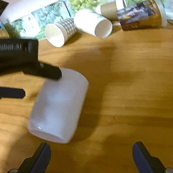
Q: Given the cup near x=58, y=106 and the surface at x=116, y=112, return the one farther from the camera.
A: the surface at x=116, y=112
Q: Along the viewing direction, how far away is the surface at x=14, y=31 in m?
A: 0.578 meters
Q: Depth estimate for the surface at x=81, y=30, please. (Unit: m)
A: 0.355 meters
Q: Give me the depth of the surface at x=133, y=62. (Unit: m)
A: 0.239 meters
Q: Work out how far the surface at x=169, y=31 is from the camera's viewpoint. (Unit: m)
A: 0.283 meters
Q: Work out how far the surface at x=171, y=143 is from the camera's viewpoint. (Unit: m)
A: 0.129 meters
